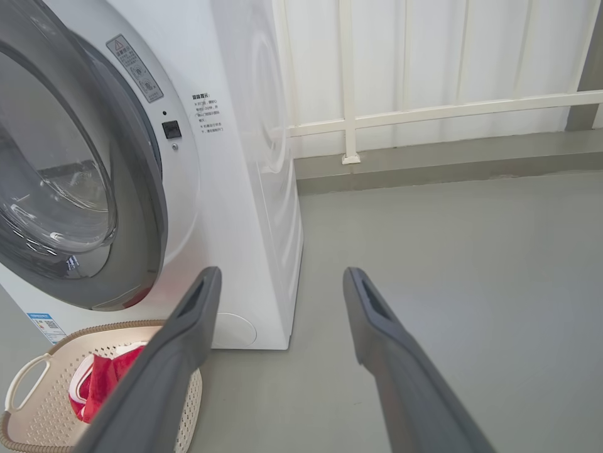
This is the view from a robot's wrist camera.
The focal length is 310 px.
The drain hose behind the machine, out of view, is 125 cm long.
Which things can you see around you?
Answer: I can see a washing machine, a laundry basket with red and white fabric, a railing, a grey floor and my gripper fingers.
Taking the surface at [107, 135] as the closer one, how much farther is the surface at [51, 124] in inches? Digits only.
Answer: 3.5
What's nearer the camera in this picture, the surface at [512, 318] or the basket at [40, 415]?
Answer: basket at [40, 415]
Give me the depth of the white railing at [435, 112]. Use inches. Digits only.
Answer: 42.1
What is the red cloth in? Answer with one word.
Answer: Basket
the door at [27, 158] further than 30 inches from cam
Answer: no
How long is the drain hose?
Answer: 125 cm
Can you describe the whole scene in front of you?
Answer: A white front-loading washing machine stands on a smooth grey floor, with a beige laundry basket holding some red and white fabric in front of it. Behind them, a cream railing runs along a low grey ledge. Your two dark gripper fingers reach in from the bottom of the view.
